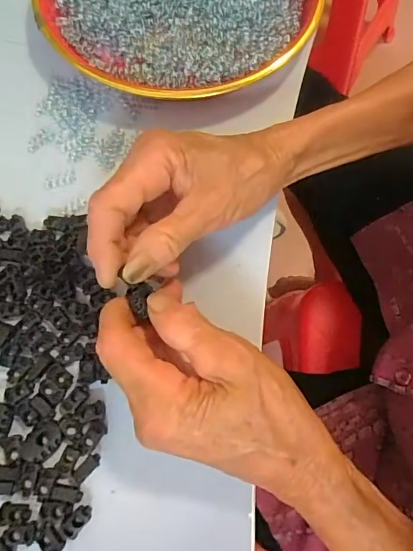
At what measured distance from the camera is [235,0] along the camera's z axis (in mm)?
316

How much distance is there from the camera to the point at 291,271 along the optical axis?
93.8 centimetres

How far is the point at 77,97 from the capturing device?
0.328 metres

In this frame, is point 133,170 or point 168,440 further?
point 133,170

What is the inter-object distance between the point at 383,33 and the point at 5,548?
1.338m

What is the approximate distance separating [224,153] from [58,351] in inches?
5.98

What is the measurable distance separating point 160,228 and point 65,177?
11.8 centimetres

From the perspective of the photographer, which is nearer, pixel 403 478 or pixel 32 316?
pixel 32 316

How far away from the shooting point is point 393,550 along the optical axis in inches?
8.72

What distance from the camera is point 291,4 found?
0.322 metres

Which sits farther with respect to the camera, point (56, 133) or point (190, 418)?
point (56, 133)

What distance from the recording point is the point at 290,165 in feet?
0.850

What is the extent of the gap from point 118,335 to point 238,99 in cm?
19.9

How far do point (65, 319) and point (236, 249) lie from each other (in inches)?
4.46

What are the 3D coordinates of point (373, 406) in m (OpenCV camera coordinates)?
(0.141, 0.105, 0.369)

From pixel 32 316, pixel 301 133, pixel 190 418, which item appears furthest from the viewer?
pixel 32 316

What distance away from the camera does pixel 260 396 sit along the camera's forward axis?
211mm

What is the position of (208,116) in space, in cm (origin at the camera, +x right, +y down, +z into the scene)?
(0.3, -12.2, 32.3)

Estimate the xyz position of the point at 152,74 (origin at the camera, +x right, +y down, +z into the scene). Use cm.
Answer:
(-3.8, -15.2, 32.0)

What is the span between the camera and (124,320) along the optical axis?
240 millimetres

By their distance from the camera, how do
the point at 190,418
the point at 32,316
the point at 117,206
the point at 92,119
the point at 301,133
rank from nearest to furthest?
1. the point at 190,418
2. the point at 117,206
3. the point at 301,133
4. the point at 32,316
5. the point at 92,119

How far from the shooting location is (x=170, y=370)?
0.730 feet
